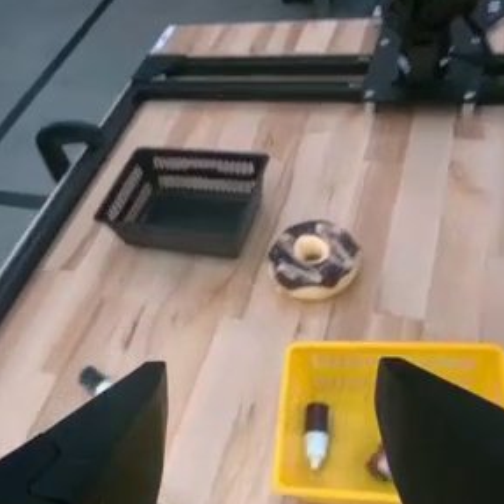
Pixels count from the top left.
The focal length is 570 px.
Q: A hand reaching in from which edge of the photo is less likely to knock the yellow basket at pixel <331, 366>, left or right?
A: left
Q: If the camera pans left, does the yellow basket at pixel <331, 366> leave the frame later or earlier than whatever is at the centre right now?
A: earlier
